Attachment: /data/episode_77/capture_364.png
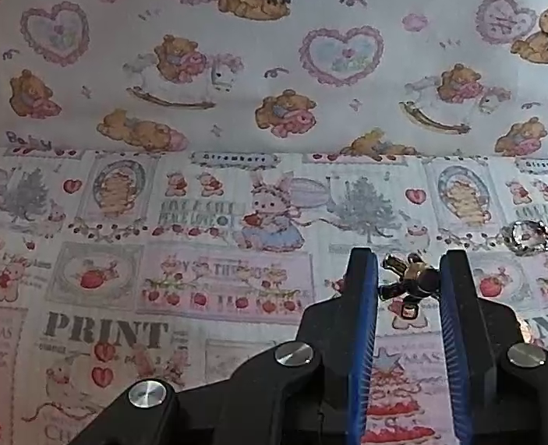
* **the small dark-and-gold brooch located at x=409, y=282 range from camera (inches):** 5.2
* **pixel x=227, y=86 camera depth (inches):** 8.2
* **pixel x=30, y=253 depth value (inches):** 7.9
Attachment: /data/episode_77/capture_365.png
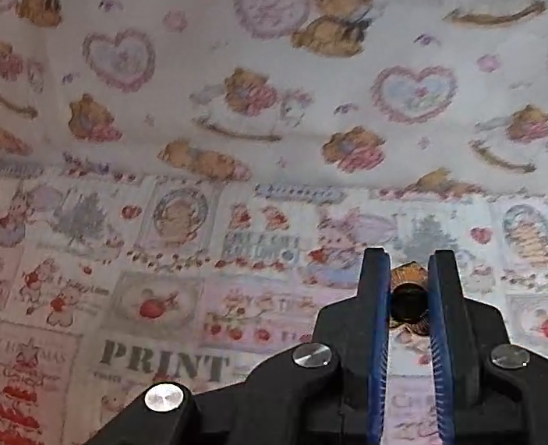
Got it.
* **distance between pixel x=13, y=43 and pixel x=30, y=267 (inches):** 4.0
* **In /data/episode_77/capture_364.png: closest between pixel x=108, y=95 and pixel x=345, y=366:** pixel x=345, y=366
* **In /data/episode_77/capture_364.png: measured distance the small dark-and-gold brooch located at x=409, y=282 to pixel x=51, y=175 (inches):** 7.4
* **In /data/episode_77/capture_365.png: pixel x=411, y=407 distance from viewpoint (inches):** 6.6
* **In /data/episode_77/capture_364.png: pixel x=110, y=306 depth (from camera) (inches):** 7.4
